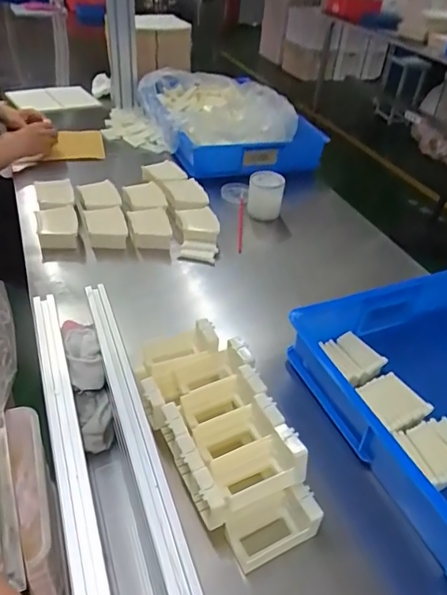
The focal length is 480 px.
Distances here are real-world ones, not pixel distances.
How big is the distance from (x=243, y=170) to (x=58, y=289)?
66.3 centimetres

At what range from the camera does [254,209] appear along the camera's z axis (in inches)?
46.82

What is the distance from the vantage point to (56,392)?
89.2 centimetres

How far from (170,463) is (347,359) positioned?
0.319 metres

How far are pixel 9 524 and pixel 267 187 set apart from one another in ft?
2.825

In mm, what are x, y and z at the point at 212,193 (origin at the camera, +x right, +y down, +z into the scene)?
(-29, -283, 1302)

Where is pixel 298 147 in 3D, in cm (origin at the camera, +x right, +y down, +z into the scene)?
(21.3, -42.9, 136.1)

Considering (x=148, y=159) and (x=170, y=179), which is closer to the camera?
(x=170, y=179)

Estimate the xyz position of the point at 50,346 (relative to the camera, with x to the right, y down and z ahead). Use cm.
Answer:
(-28.8, 8.2, 79.3)

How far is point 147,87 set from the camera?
5.620 feet

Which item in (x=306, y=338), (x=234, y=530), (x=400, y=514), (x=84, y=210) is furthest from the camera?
(x=84, y=210)

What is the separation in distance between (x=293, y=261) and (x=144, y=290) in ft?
3.827

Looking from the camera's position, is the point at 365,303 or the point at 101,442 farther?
the point at 365,303

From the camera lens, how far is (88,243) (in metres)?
1.063

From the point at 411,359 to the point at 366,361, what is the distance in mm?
178

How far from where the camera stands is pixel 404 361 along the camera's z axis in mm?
885

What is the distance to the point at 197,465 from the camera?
1.831 ft

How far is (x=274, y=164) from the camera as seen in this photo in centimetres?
138.3

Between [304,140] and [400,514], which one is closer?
[400,514]

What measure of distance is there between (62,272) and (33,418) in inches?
14.94

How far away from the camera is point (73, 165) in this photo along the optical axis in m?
1.416

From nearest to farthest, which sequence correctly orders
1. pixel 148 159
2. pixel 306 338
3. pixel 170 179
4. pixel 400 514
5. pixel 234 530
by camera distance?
pixel 234 530 → pixel 400 514 → pixel 306 338 → pixel 170 179 → pixel 148 159

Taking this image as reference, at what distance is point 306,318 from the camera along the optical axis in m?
0.753
